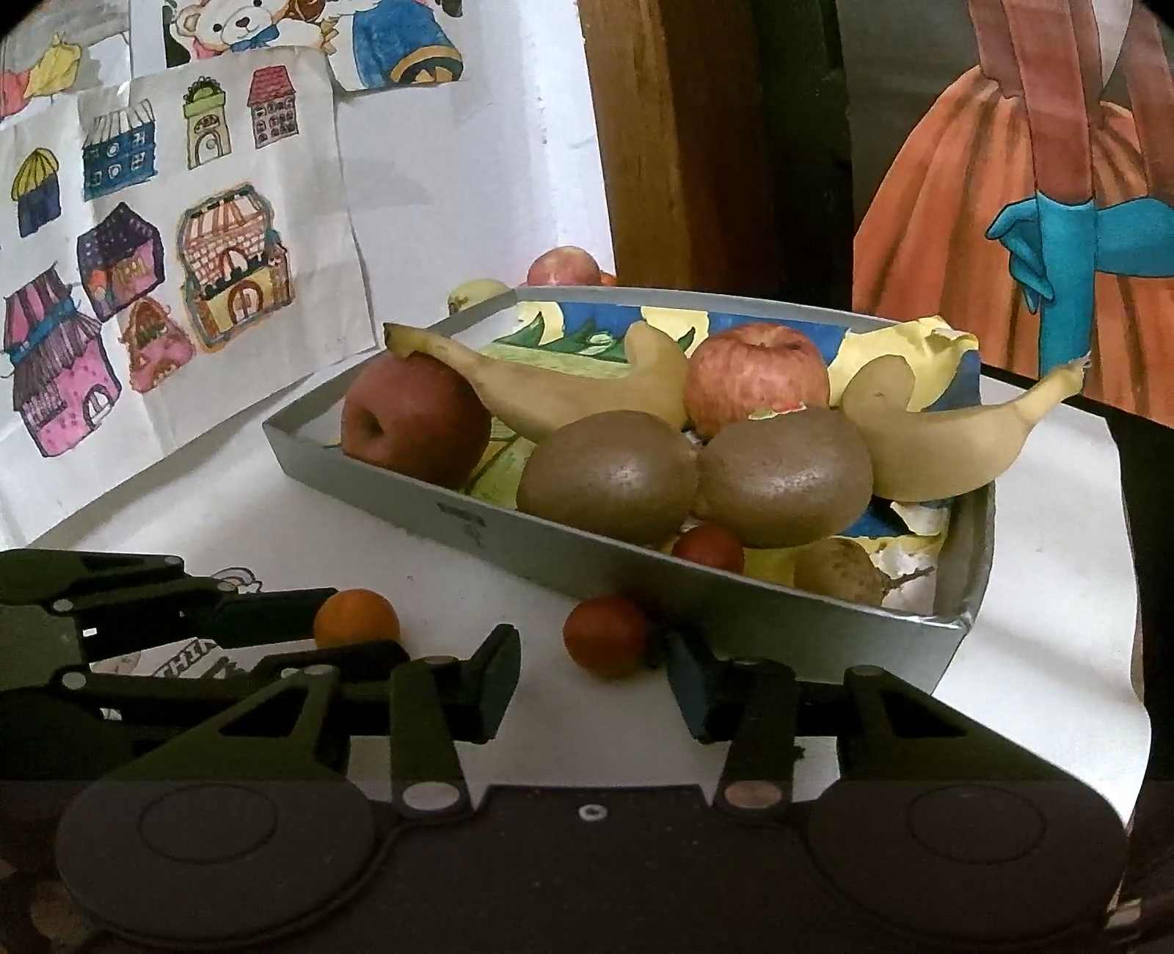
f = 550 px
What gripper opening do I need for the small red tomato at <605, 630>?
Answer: 1.0 inches
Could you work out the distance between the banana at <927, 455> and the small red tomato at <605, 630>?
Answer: 4.7 inches
